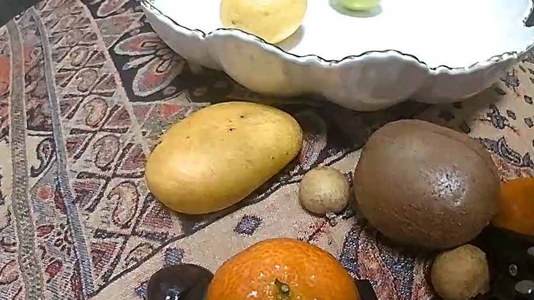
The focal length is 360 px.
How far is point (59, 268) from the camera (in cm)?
14.7
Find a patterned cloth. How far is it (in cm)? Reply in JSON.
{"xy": [11, 180], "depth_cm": 17.5}
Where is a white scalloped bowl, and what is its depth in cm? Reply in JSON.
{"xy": [402, 81], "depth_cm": 14.3}
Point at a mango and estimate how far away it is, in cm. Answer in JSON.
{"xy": [224, 157], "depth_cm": 15.1}
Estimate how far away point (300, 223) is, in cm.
16.6
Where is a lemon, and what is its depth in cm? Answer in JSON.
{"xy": [263, 5], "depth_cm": 19.8}
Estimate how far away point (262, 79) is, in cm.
16.1
